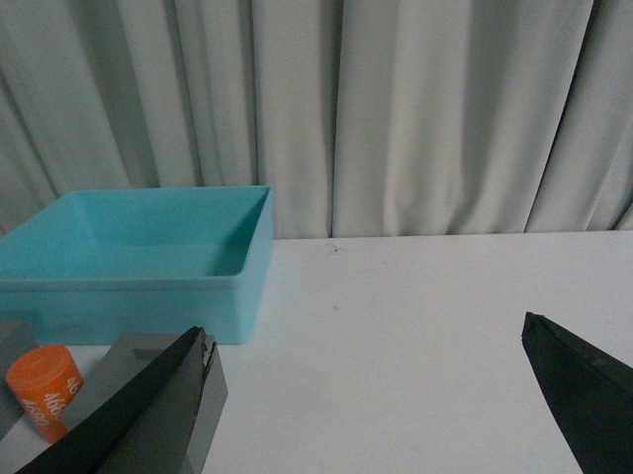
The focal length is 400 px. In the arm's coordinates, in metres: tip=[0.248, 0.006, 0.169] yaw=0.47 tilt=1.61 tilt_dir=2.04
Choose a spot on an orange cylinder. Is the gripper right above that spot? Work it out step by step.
Orange cylinder: pixel (45, 379)
Going straight down, the gripper lands: below the picture
Error right in the picture ≈ -0.234 m
Error up in the picture ≈ 0.149 m
Picture right, in the arm's axes = (cos(yaw), sin(yaw)) = (cos(0.47), sin(0.47)) = (0.892, 0.453)
Picture up, in the arm's axes = (-sin(yaw), cos(yaw)) = (-0.453, 0.892)
Move = error right · picture right + error up · picture up = -0.234 · (0.892, 0.453) + 0.149 · (-0.453, 0.892) = (-0.276, 0.027) m
New position = tip + move = (0.248, 0.006) + (-0.276, 0.027) = (-0.028, 0.033) m
Distance to move = √((-0.276)² + 0.027²) = 0.277 m
Lined up (within 0.02 m)? 0.277 ≥ 0.02, so no
